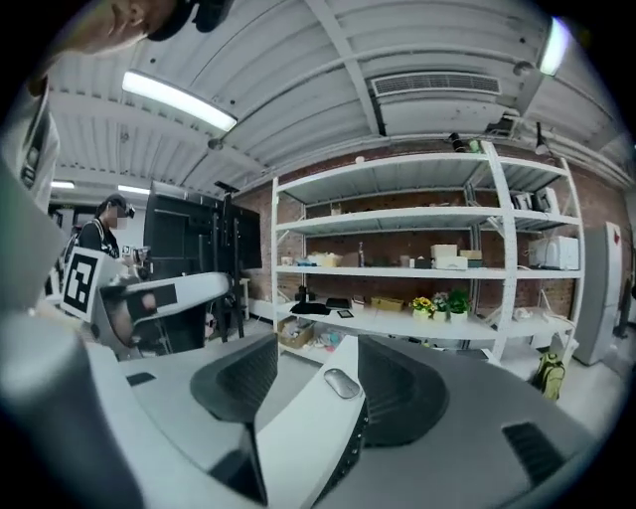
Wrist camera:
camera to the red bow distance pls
not visible
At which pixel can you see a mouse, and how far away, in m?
342,383, 0.35 m
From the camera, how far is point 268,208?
around 2.50 m
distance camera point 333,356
around 0.49 m
